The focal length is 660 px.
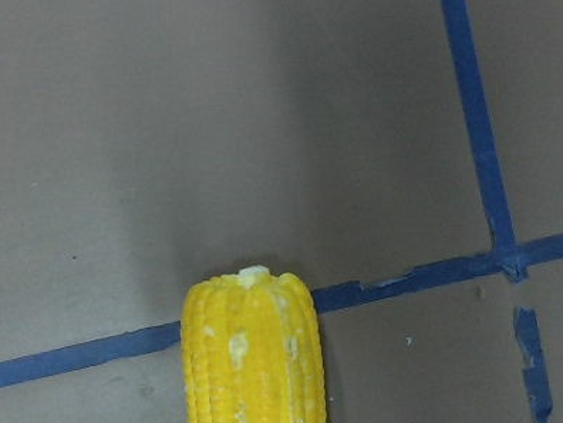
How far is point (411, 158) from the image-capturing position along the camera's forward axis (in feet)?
0.896

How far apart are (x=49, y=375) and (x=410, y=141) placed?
0.174 metres

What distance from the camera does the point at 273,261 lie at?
267 mm

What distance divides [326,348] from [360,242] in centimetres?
4.5

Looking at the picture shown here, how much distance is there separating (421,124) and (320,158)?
0.142ft

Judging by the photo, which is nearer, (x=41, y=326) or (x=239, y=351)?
(x=239, y=351)

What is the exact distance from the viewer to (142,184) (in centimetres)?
26.3

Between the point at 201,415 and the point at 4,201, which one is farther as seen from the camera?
the point at 4,201

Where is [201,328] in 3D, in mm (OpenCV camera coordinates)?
(-28, 40, 224)

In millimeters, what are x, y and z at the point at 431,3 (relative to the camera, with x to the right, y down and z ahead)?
(60, -83, 276)

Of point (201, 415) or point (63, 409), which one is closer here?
point (201, 415)

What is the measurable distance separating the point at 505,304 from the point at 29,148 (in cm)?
20.3

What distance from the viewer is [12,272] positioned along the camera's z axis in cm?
25.7

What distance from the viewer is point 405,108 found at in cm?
27.4

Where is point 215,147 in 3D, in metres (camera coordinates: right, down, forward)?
(-0.027, -0.026, 0.266)

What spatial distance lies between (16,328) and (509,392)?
20.3 centimetres

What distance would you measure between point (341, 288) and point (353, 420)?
5.4cm

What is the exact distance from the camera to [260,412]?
0.714 ft

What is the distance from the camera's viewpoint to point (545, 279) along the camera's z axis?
10.89 inches

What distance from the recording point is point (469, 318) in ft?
0.896

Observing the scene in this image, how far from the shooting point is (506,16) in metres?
0.278
